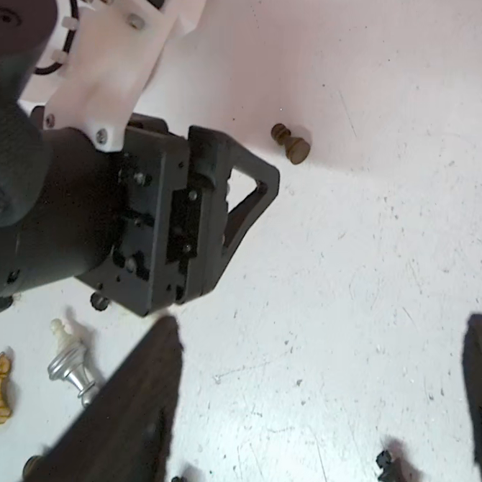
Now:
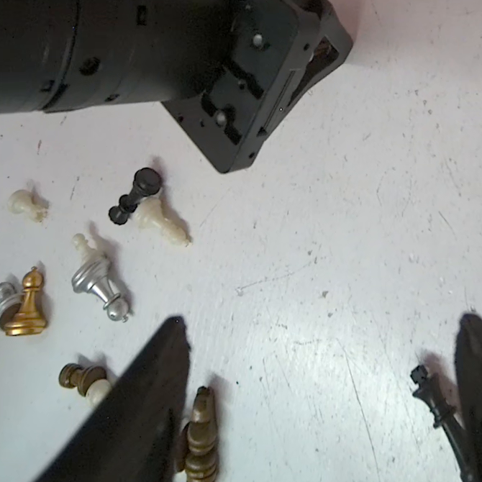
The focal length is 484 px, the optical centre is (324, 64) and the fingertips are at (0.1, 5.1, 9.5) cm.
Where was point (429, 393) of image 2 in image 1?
[393, 477]
